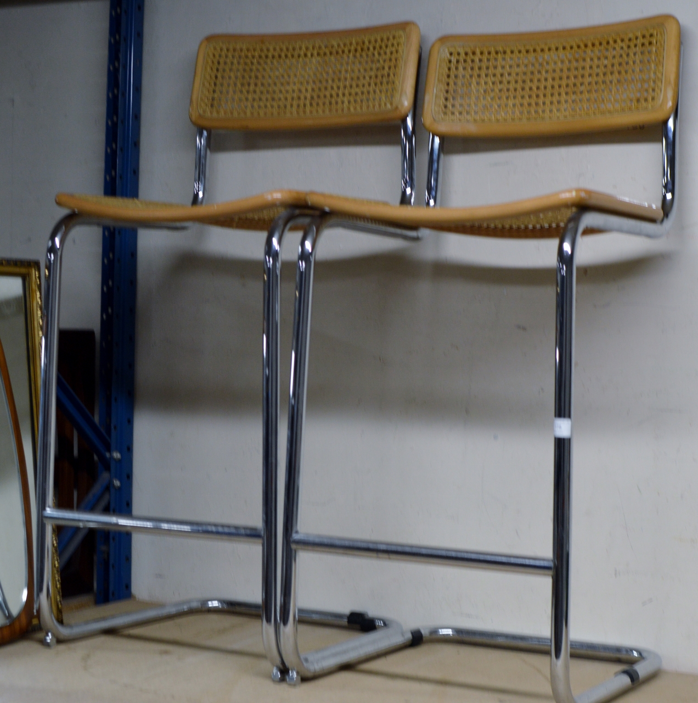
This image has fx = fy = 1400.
Need depth of the wicker seat panel at (489, 216) from the camera. Report lengths in m. Just the number.
2.00
Need depth of the chrome leg at (293, 486) from the camera. Report lengths in m. Just the number.
2.18
Need depth of the chrome footrest bar at (421, 553) from the camera. Report lengths in m. Just the number.
2.11
Need depth of the bar stool at (236, 105) from the camera. Report lengths in m. Just the number.
2.55
Need depth of the chrome tubular frame at (464, 557) from the camera. Report lengths in m. Just the number.
2.08
Need depth of the spot at pixel (356, 420) from the camera. Report lengths in m. Just the number.
2.59
Where along the depth axis is the spot at pixel (505, 311), counting from the camera in m? Just the number.
2.48
What depth would a depth sensor at the camera report for the spot at pixel (16, 151) in m? Just the number.
2.91
